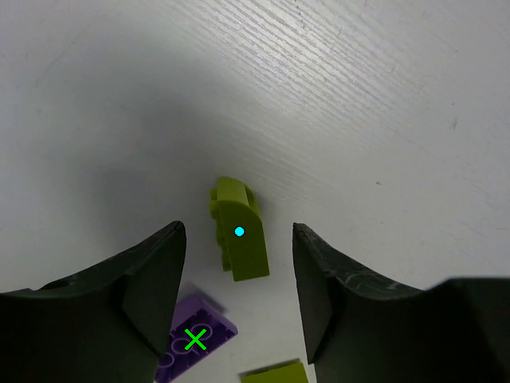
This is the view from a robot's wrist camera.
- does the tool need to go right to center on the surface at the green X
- No.
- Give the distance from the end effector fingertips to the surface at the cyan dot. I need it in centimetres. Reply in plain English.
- My estimate: 0.3 cm.
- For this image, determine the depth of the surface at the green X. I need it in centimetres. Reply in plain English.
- Estimated at 19.0 cm.
